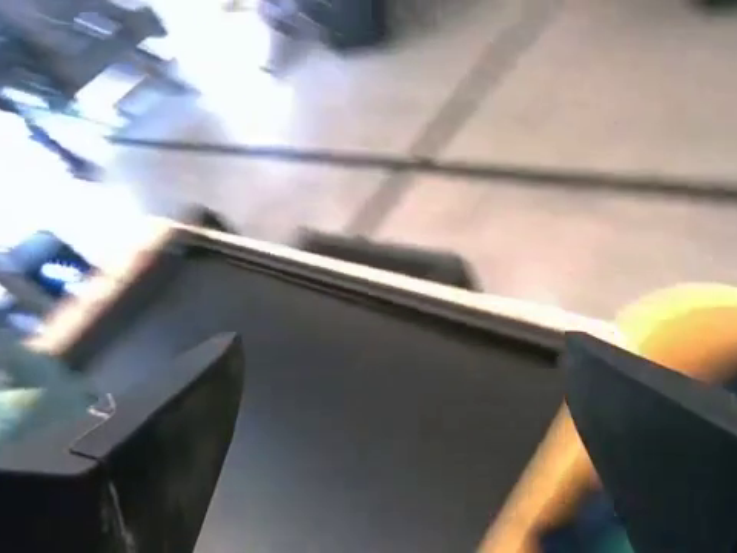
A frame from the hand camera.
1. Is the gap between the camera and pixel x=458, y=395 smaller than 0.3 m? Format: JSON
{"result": false}
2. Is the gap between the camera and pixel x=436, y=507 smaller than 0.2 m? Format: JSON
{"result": false}
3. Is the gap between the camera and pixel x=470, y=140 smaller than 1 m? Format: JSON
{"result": false}
